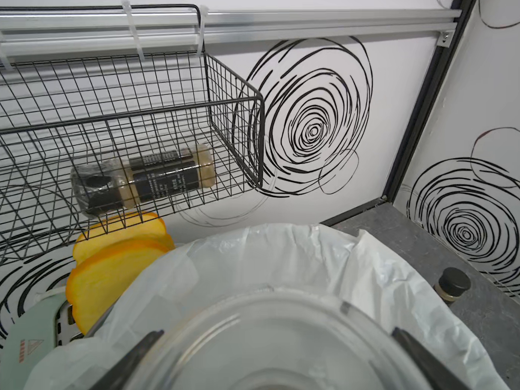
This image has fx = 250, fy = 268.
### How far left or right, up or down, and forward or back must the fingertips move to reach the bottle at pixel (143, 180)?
Left by 10.8 centimetres, up by 0.7 centimetres, forward by 12.8 centimetres

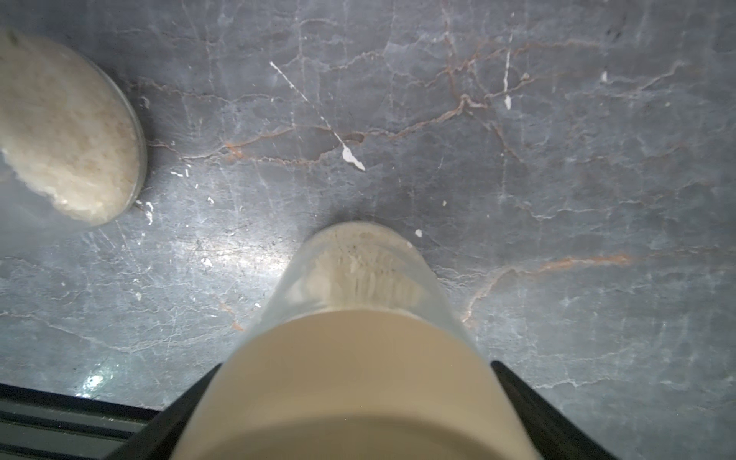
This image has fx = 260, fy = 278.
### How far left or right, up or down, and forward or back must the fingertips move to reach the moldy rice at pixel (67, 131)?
Left by 11.6 centimetres, up by 7.5 centimetres, forward by 4.3 centimetres

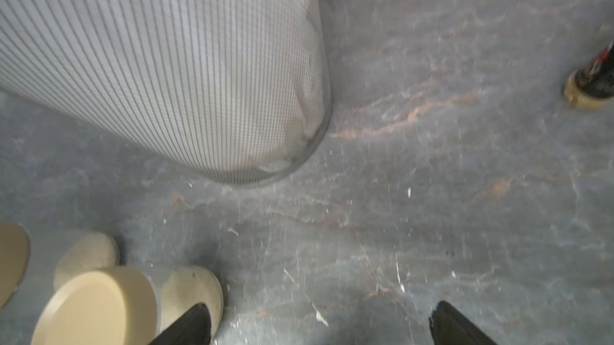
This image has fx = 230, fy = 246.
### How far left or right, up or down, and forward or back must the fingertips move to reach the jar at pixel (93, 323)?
Left by 15.7 centimetres, down by 6.2 centimetres, forward by 3.6 centimetres

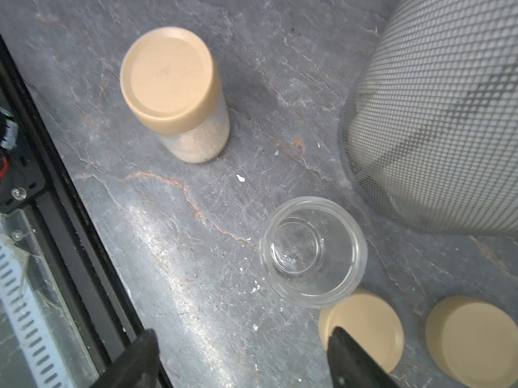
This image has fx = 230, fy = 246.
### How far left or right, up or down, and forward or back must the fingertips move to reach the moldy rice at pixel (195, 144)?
Left by 5.1 centimetres, up by 3.5 centimetres, forward by 17.5 centimetres

